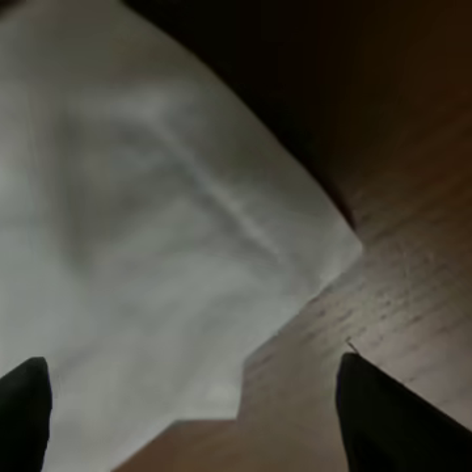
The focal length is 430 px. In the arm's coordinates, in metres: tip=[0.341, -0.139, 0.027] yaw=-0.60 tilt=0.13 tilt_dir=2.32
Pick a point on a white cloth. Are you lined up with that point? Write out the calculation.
White cloth: pixel (55, 209)
Where the gripper would land: (207, 296)
Error right in the image ≈ -0.046 m
Error up in the image ≈ 0.027 m
Image right, in the arm's axes = (cos(yaw), sin(yaw)) = (cos(-0.60), sin(-0.60)) = (0.825, -0.565)
Image up, in the arm's axes = (-sin(yaw), cos(yaw)) = (0.565, 0.825)
Move = error right × image right + error up × image up = -0.046 × (0.825, -0.565) + 0.027 × (0.565, 0.825) = (-0.023, 0.048) m
New position = tip + move = (0.341, -0.139) + (-0.023, 0.048) = (0.318, -0.091) m
Length of the move = √((-0.023)² + 0.048²) = 0.053 m
Lined up (within 0.02 m)? 0.053 ≥ 0.02, so no
